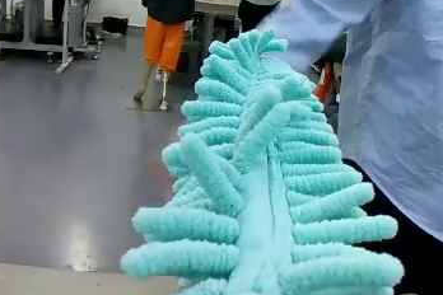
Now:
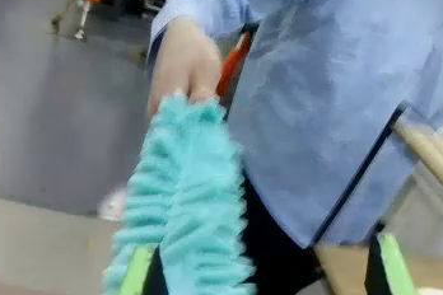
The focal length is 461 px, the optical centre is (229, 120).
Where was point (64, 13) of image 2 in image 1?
[144, 88]
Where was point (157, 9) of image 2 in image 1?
hidden
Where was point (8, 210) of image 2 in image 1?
[122, 284]
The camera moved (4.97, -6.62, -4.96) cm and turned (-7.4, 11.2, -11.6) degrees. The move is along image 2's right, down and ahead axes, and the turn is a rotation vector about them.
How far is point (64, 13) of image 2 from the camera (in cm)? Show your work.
Same point in image 1: (144, 88)
Lens distortion: too large to triangulate
Depth by eye ≈ 351.7 cm
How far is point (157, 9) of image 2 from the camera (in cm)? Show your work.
Same point in image 1: hidden, so can't triangulate
Depth by eye ≈ 430.8 cm
